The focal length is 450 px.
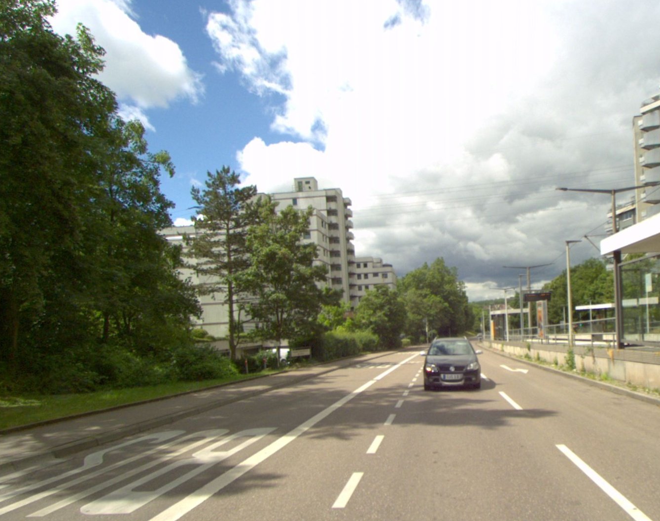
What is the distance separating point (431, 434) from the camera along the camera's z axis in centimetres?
708

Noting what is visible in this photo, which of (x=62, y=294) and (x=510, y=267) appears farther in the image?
(x=510, y=267)

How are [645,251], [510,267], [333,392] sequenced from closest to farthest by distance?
[645,251] < [333,392] < [510,267]

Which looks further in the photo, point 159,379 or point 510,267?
point 510,267

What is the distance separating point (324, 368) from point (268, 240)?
852 centimetres

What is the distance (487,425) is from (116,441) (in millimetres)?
6391

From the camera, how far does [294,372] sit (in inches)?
898

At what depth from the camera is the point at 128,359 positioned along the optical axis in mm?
20468

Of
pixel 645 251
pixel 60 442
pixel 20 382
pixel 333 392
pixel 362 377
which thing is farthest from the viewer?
pixel 362 377

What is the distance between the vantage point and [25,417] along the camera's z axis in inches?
429

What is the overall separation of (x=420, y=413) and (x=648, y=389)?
5453 mm

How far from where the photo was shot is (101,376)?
19.1m

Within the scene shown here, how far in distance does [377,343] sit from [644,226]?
38.6 m

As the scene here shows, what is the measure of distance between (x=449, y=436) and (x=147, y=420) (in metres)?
6.59

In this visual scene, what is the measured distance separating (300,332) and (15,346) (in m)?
14.3

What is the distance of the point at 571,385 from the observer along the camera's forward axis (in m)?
12.0

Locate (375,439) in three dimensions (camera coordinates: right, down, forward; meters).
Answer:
(0.76, 2.96, 7.15)

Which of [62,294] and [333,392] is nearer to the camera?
[333,392]

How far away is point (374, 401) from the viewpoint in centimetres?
1143

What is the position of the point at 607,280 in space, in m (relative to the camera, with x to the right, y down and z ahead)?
(37.01, 2.07, 53.89)

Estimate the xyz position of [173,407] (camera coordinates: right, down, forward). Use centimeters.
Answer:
(-378, 375, 1203)

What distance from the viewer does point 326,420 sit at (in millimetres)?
9258

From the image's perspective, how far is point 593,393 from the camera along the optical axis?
33.2 ft
